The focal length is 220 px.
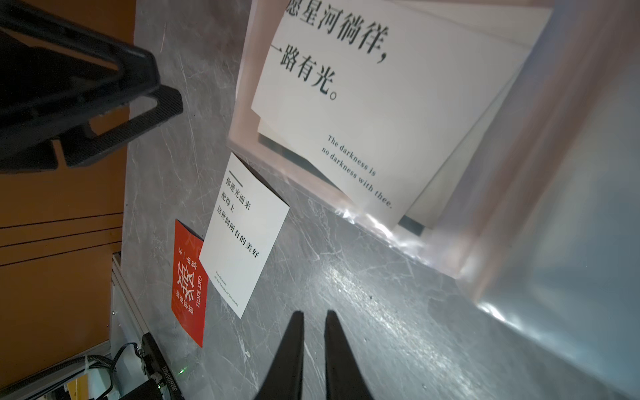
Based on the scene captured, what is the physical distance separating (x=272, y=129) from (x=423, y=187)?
0.375 ft

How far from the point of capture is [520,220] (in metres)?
0.091

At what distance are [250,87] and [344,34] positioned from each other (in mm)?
103

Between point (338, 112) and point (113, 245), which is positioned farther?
point (113, 245)

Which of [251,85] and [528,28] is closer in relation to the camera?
[528,28]

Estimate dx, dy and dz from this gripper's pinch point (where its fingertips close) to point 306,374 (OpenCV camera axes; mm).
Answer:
(-7, 97, 103)

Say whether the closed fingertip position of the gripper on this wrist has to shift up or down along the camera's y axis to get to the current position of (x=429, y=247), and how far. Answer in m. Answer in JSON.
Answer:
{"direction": "up", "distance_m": 0.025}

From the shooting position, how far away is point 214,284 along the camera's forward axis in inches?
10.52

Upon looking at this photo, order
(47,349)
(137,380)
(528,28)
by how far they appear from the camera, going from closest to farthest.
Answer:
1. (528,28)
2. (137,380)
3. (47,349)

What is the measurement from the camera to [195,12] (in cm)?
25.3

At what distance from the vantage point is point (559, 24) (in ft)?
0.282

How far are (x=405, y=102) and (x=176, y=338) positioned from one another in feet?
1.433

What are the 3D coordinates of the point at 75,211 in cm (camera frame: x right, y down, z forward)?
(-46.2, 2.9, 43.4)

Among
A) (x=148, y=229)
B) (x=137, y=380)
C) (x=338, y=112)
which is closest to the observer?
(x=338, y=112)

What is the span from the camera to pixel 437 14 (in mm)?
107

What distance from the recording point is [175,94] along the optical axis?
6.08 inches

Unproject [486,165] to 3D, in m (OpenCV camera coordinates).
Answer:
(0.078, -0.013, 0.100)

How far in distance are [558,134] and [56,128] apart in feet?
0.672

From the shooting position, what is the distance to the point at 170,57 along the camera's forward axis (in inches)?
11.56

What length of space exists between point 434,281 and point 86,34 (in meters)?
0.207

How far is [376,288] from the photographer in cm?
15.4

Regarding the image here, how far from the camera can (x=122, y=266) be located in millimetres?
487

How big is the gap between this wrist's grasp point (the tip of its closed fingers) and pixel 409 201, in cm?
7.2

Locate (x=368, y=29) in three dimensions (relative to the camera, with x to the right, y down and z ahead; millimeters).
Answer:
(31, -87, 126)

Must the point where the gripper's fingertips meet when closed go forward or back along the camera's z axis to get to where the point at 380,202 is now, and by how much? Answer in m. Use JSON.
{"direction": "forward", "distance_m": 0.031}

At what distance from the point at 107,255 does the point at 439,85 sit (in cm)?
69.9

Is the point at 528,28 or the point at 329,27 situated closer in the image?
the point at 528,28
